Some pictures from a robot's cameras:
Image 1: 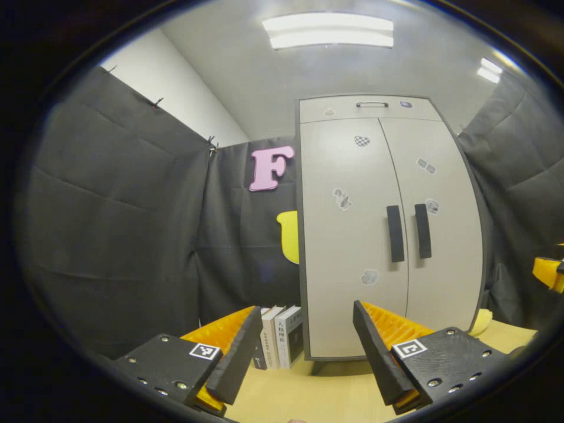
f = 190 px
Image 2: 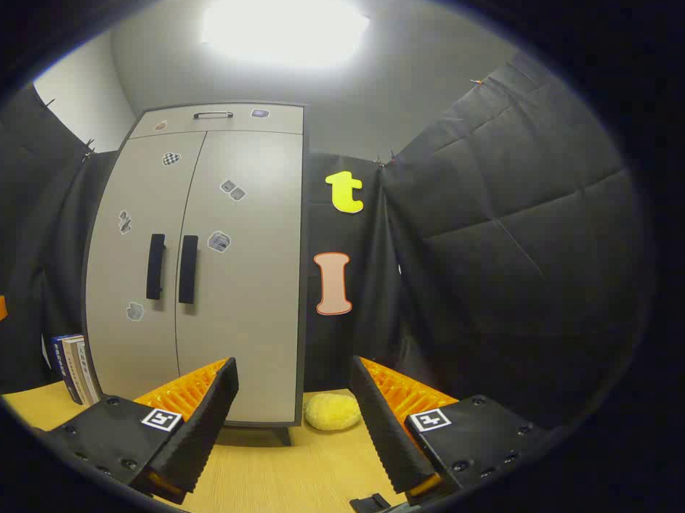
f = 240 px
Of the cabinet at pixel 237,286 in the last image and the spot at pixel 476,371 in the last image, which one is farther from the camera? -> The spot at pixel 476,371 in the last image is farther.
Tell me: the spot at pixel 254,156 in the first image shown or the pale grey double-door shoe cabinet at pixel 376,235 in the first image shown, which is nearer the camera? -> The pale grey double-door shoe cabinet at pixel 376,235 in the first image shown.
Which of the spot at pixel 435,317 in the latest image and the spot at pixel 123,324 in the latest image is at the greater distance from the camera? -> The spot at pixel 435,317 in the latest image.
